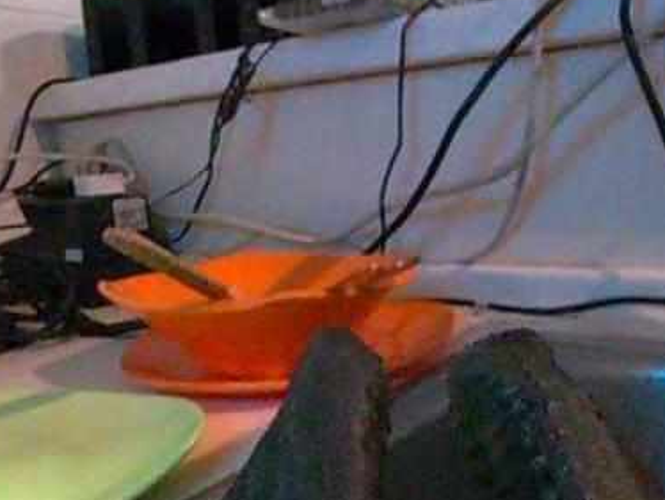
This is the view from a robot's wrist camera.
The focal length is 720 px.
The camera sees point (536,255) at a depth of 52.7cm.
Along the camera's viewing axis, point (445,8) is 52.9cm out.
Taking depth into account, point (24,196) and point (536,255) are 50.6cm apart.
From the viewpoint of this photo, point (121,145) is 80.8cm away.
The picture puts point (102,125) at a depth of 82.2cm.
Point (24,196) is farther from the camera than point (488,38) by 22.5cm.
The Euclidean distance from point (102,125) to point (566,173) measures 53.6cm.
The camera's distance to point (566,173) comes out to 50.0cm.
